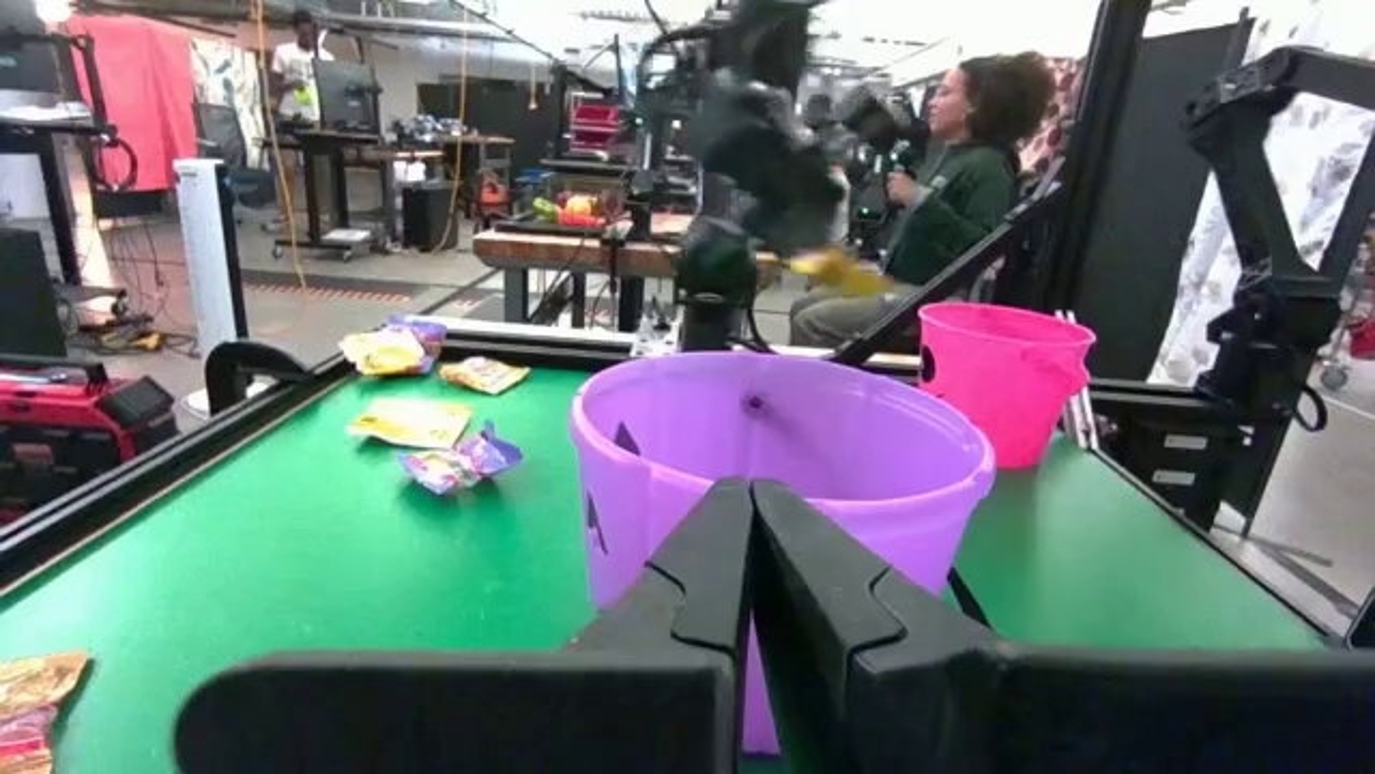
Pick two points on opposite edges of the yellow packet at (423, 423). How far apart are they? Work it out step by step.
Real span ≈ 9.2 cm
Opposite edges: (358, 417), (463, 428)
Span in the image = sqrt((463 - 358)^2 + (428 - 417)^2) = 106 px
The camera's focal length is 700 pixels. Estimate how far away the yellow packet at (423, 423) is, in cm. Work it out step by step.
Depth = focal length * real span / span in the image = 700 * 9.2 / 106 = 60.8 cm
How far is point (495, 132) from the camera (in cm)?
457.1
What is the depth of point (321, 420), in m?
0.595
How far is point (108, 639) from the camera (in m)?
0.334
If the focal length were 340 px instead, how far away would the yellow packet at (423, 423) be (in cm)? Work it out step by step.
Depth = focal length * real span / span in the image = 340 * 9.2 / 106 = 29.5 cm
